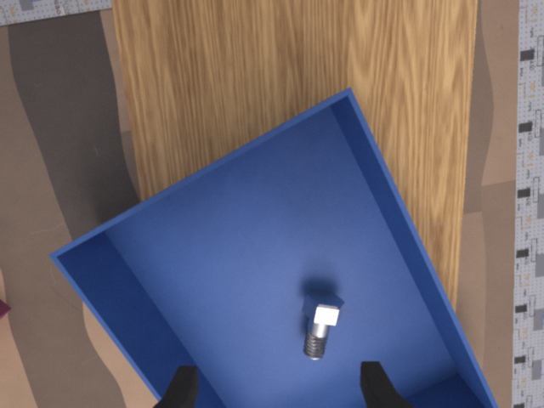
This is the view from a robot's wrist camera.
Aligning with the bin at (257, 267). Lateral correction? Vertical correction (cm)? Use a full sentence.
Pointing the fingers straight at the bin at (257, 267) calls for a shift of 1.3cm left and 1.2cm up.

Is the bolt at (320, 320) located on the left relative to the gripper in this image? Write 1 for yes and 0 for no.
0

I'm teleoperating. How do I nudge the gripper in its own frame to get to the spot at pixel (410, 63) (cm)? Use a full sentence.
In gripper coordinates, the offset from the fingertips to the spot at pixel (410, 63) is 8.6cm right, 15.0cm up and 10.0cm forward.

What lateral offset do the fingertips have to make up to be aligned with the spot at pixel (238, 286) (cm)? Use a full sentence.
Seen from the wrist camera, the spot at pixel (238, 286) is offset from the fingertips by 2.8cm left.

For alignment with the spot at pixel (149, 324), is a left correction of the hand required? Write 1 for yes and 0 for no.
1

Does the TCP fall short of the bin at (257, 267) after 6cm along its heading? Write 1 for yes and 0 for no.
1

